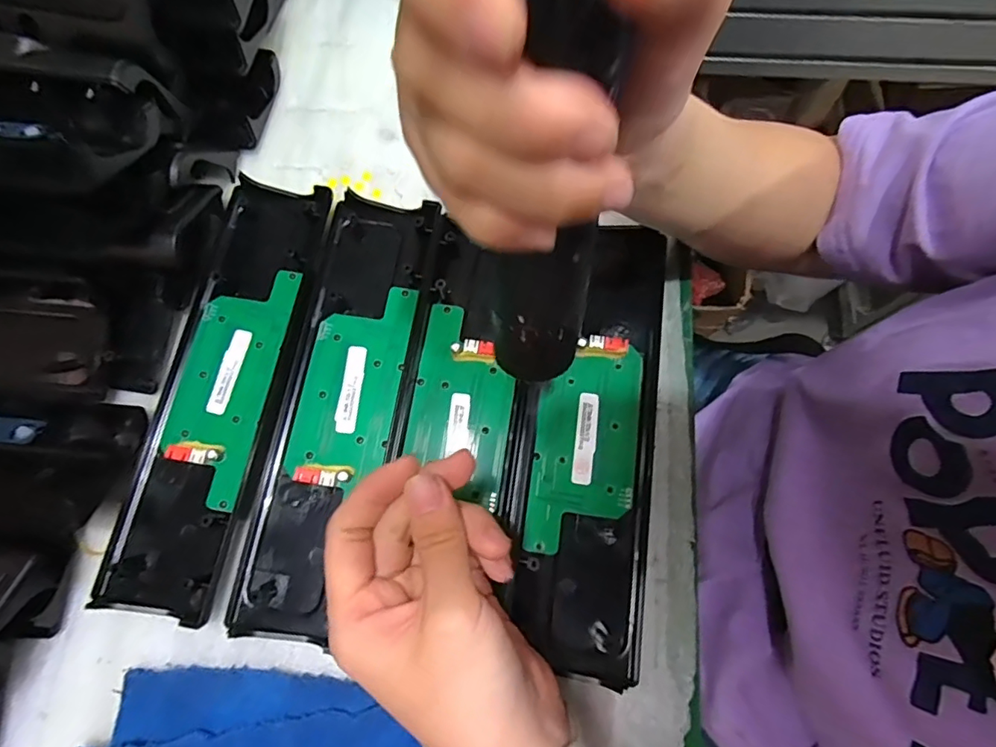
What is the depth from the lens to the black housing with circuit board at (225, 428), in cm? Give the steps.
Edge pixels: (288, 191), (145, 611)
Real size across the line of sight ≈ 25.0 cm
Size in pixels = √((288 - 145)² + (611 - 191)²) = 444 px
Focal length ≈ 530 px
Distance from the camera = focal length · real size / size in pixels = 530 · 25.0 / 444 = 29.8 cm
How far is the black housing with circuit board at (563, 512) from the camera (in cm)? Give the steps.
Edge pixels: (601, 231), (574, 674)
Real size across the line of sight ≈ 24.5 cm
Size in pixels = √((601 - 574)² + (674 - 231)²) = 444 px
Distance from the camera = focal length · real size / size in pixels = 530 · 24.5 / 444 = 29.2 cm
